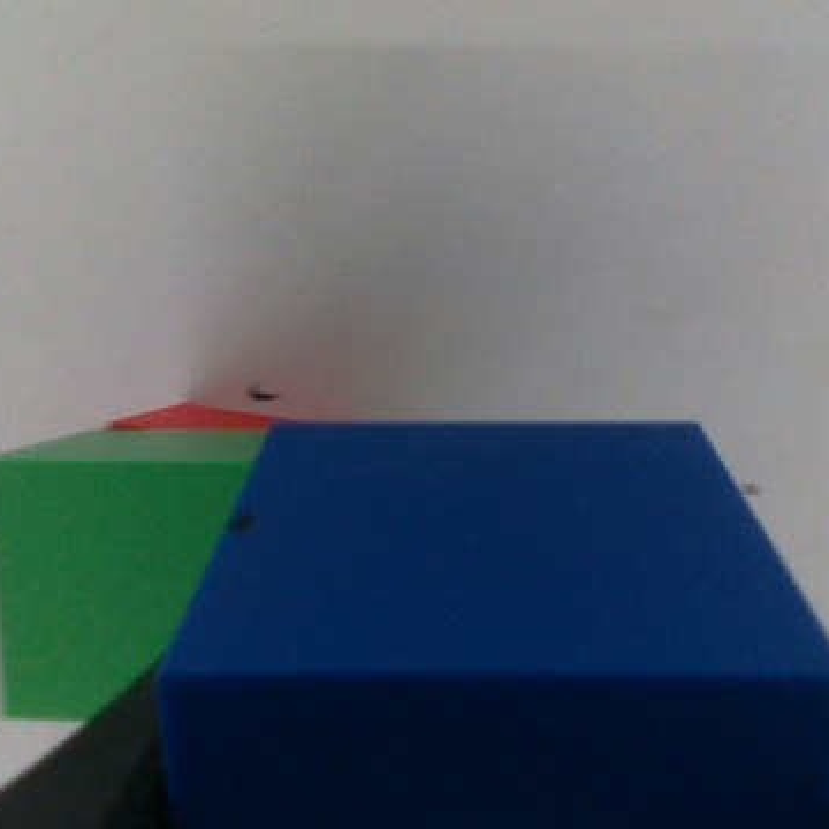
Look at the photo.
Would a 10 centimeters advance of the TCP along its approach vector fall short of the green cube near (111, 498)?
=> No.
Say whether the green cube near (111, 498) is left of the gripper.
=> Yes.
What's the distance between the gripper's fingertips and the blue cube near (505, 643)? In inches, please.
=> 1.7
